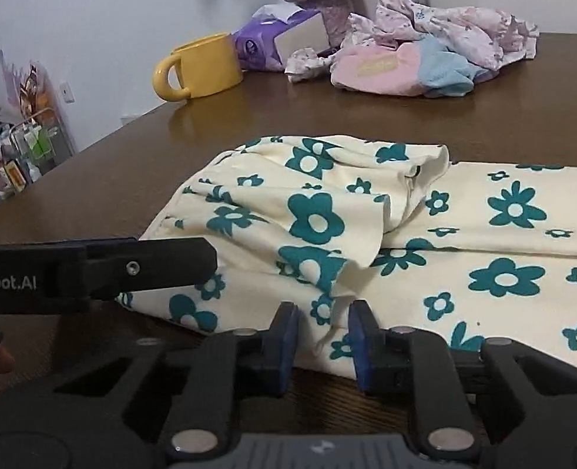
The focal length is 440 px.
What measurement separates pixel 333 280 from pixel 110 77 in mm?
1395

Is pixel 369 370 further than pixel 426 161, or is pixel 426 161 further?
pixel 426 161

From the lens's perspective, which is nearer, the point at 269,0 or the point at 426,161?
the point at 426,161

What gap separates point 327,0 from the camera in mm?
653

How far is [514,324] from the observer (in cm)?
13.9

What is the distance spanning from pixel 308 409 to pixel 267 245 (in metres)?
0.067

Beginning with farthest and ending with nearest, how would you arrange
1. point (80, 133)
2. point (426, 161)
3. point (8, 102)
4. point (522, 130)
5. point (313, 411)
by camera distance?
point (8, 102), point (80, 133), point (522, 130), point (426, 161), point (313, 411)

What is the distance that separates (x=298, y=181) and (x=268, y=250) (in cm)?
5.5

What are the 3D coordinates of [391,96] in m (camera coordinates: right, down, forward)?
(0.100, -0.135, 0.409)

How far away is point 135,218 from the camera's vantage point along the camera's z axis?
318 mm

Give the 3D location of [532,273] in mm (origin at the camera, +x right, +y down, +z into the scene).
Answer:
(100, 17, 161)

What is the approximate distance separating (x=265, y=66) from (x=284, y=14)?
8.6cm

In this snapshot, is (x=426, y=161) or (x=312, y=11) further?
(x=312, y=11)

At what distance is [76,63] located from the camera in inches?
54.06

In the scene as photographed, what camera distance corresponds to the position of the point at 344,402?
149 mm

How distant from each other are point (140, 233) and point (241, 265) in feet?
0.453

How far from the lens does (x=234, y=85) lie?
0.612m

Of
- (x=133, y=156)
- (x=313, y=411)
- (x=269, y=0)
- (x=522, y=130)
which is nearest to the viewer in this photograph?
(x=313, y=411)

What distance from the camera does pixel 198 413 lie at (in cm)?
6.5

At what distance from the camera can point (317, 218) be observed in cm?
19.7

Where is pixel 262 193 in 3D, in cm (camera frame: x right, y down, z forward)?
(-1.3, -2.0, 21.4)

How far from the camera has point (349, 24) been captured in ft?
1.968

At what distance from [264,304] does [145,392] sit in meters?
0.093
